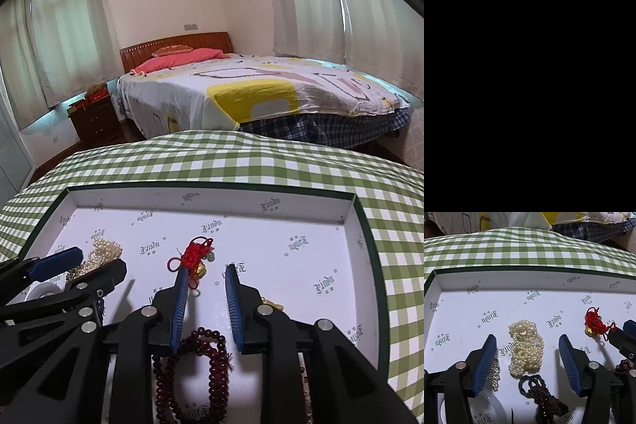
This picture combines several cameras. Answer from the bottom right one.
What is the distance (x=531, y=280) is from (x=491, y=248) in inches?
4.42

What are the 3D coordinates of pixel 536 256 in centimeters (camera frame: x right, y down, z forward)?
(1.1, -9.9, 21.4)

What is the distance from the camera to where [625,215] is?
0.73 metres

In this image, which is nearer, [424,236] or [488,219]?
[488,219]

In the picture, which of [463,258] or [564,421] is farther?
[463,258]

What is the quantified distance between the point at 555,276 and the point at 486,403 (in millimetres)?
154

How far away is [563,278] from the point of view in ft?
0.55

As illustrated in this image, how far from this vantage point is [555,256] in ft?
0.70

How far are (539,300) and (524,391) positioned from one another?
103 mm

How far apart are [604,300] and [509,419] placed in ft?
0.60

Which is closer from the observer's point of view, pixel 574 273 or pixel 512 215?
pixel 574 273

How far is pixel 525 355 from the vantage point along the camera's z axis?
0.11 m

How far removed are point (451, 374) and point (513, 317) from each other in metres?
0.10

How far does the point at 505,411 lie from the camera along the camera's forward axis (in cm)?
10.3

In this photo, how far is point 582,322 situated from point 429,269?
0.797 ft

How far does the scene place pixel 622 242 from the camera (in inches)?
46.25

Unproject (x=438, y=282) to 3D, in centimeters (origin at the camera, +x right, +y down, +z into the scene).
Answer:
(-11.6, -4.2, 14.8)

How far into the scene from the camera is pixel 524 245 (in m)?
0.22

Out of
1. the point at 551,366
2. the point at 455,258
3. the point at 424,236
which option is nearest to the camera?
the point at 551,366

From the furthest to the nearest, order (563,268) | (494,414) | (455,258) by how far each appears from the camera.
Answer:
(455,258)
(563,268)
(494,414)

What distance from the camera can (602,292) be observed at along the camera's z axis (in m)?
0.19

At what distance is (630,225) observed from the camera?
827 mm

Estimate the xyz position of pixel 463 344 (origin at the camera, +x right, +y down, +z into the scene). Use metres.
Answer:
(-0.067, 0.028, 0.131)
